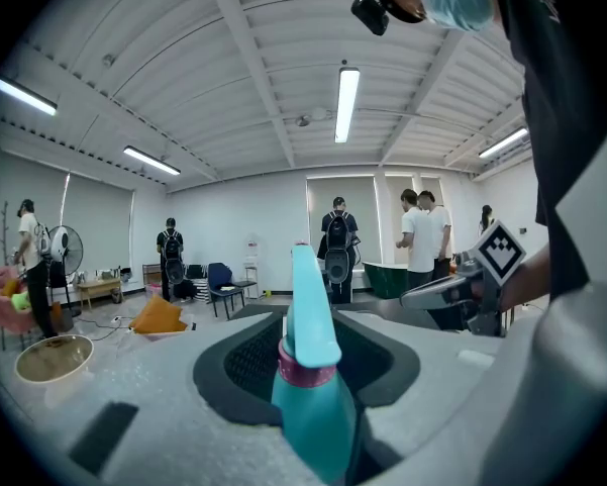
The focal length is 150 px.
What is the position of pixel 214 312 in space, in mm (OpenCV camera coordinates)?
(-1497, 1182, 2256)

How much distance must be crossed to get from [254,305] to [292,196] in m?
2.88

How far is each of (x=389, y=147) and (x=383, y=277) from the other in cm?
244.1

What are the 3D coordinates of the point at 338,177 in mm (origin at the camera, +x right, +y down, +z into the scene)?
(805, -1503, 3259)

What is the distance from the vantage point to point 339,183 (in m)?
3.26

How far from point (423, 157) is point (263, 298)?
4798mm

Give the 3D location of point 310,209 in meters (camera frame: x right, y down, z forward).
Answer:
(0.154, -0.734, 3.291)

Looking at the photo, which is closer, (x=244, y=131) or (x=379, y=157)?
(x=244, y=131)

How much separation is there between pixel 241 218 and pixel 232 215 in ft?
0.85

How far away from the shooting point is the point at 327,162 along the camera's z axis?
297.7cm

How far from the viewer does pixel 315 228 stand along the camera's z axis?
325.7cm

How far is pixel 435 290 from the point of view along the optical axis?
0.580 ft

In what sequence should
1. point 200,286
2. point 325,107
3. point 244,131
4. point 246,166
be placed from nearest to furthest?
1. point 325,107
2. point 244,131
3. point 200,286
4. point 246,166

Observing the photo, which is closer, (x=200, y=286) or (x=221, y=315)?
(x=221, y=315)

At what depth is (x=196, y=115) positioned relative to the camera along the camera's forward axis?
1.51m

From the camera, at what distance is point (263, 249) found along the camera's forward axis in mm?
3276

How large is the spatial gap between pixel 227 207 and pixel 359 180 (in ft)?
10.35

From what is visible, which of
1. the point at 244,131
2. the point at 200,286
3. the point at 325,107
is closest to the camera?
the point at 325,107

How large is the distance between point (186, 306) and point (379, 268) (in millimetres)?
3601

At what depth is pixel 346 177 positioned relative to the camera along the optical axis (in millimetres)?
3250

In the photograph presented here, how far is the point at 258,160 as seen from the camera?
3005 millimetres

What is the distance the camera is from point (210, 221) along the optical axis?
135.02 inches

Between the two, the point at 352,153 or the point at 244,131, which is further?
the point at 352,153
